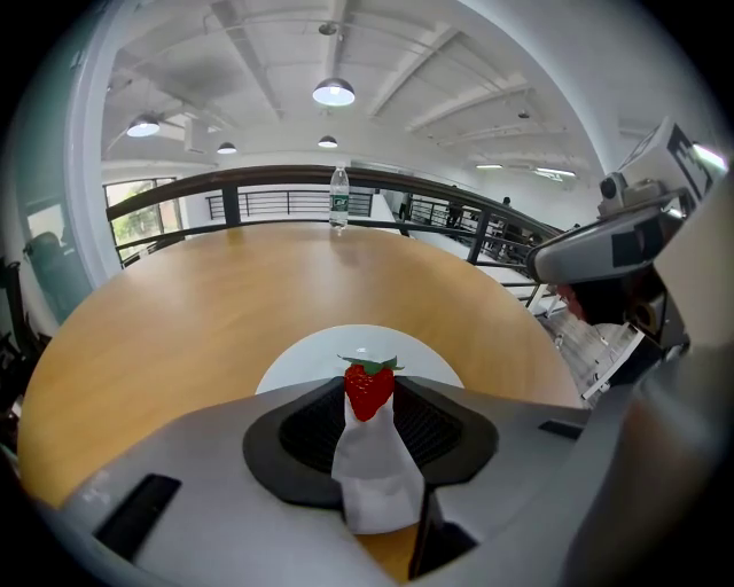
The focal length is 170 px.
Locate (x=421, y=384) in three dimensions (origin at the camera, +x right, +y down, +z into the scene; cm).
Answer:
(2.8, 4.8, 8.2)

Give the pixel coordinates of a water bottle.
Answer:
(338, 201)

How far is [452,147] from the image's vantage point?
4824 mm

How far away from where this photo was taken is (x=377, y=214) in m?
5.541

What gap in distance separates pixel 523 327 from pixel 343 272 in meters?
0.305

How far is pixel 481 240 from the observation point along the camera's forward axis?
0.978m

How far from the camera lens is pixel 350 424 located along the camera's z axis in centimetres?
9.4

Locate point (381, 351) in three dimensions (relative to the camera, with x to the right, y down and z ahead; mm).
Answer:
(13, 53, 150)

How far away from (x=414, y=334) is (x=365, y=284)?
0.116m

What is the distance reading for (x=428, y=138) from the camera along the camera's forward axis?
456.6 cm

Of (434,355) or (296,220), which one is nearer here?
(434,355)

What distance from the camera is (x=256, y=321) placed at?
172mm

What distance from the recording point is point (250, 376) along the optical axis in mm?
117

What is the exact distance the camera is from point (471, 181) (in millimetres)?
5643

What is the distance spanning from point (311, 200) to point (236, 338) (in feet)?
20.704

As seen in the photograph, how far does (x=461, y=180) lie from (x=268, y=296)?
26.005ft

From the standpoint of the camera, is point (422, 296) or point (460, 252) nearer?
point (422, 296)

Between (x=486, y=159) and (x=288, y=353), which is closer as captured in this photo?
(x=288, y=353)
